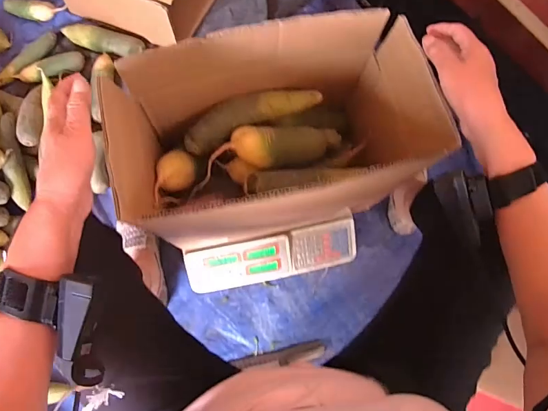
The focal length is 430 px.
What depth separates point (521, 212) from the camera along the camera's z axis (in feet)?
1.026

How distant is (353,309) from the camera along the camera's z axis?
0.833 metres

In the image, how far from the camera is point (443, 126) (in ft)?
1.480

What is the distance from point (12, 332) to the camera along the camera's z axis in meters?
0.274

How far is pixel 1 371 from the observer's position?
0.257m

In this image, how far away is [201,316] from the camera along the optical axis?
806 mm

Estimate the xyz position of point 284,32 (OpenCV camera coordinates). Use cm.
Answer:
(1.5, -19.7, 45.8)

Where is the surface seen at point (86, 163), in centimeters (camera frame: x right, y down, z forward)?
(-15.2, -3.2, 32.0)

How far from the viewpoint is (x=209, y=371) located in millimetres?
485

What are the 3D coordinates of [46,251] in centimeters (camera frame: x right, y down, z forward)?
(-17.5, 4.0, 29.6)

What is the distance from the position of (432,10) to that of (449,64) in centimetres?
43.5

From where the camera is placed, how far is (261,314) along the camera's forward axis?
814 millimetres

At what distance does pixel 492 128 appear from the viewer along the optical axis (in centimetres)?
32.7

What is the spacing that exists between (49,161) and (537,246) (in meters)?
0.405

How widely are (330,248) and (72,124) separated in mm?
587
